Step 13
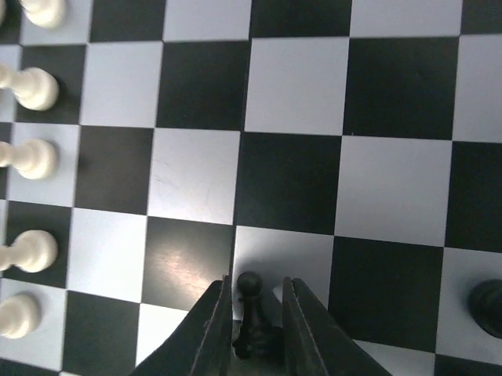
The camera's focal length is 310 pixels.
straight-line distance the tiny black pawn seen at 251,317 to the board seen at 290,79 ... 0.07 m
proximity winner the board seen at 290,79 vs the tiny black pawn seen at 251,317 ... the tiny black pawn
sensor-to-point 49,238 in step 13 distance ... 0.12 m
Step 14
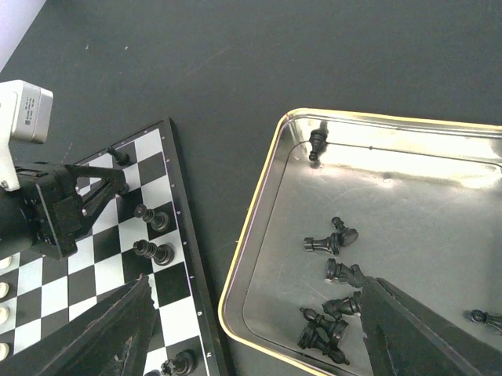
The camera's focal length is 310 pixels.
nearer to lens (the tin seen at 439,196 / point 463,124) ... point 463,124
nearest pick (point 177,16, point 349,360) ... point 349,360
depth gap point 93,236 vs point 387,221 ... 0.07 m
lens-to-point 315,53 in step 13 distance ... 0.10 m
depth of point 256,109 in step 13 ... 0.10 m
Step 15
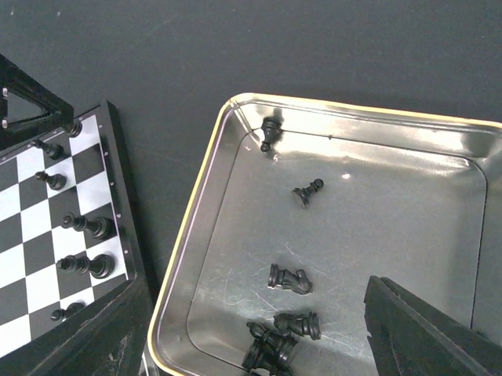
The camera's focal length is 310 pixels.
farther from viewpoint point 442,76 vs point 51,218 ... point 51,218
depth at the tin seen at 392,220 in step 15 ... 0.22 m
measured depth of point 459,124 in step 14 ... 0.21 m
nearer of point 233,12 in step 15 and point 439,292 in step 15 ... point 439,292 in step 15
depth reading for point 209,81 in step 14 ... 0.37 m
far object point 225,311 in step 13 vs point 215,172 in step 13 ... point 215,172 in step 13
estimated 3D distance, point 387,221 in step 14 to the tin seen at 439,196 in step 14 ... 0.05 m
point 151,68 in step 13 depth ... 0.11 m
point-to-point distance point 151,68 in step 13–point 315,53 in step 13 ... 0.06 m
